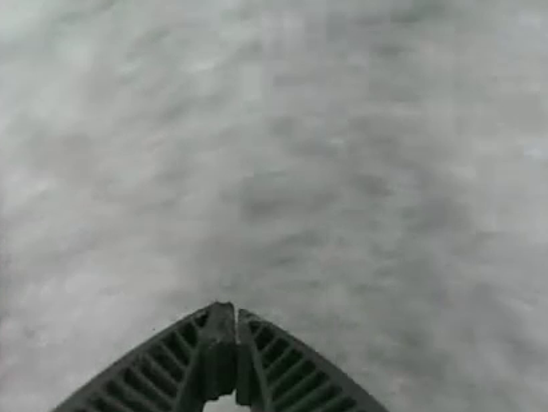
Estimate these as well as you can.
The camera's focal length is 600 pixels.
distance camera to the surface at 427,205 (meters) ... 0.14
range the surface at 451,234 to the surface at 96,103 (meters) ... 0.09
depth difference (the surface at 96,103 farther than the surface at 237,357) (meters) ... 0.03
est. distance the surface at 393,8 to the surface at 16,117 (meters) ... 0.10
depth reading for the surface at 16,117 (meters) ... 0.15
